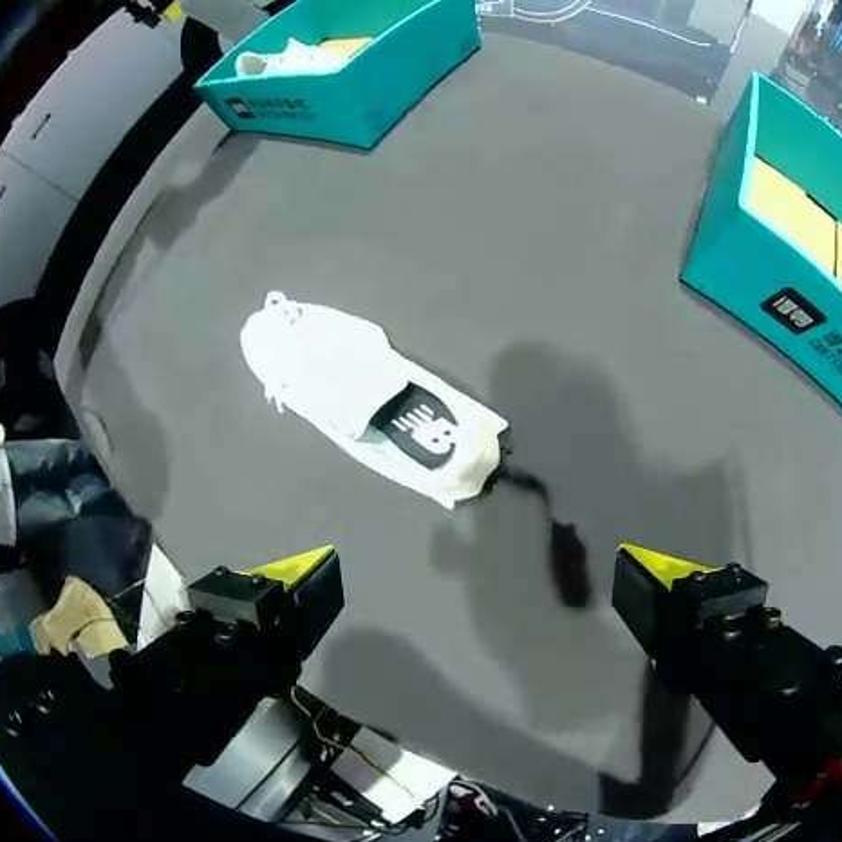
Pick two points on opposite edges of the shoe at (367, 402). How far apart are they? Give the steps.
Actual size ~ 8.3 cm
Edge pixels: (339, 447), (399, 354)
Apparent size = sqrt((399 - 339)**2 + (447 - 354)**2) = 111 px
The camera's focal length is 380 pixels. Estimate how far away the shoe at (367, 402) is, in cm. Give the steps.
Distance = focal length * actual size / apparent size = 380 * 8.3 / 111 = 28.4 cm
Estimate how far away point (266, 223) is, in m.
0.405
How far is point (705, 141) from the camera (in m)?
0.357
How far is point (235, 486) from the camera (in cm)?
37.1
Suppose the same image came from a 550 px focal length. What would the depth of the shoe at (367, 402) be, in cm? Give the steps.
Distance = focal length * actual size / apparent size = 550 * 8.3 / 111 = 41.1 cm
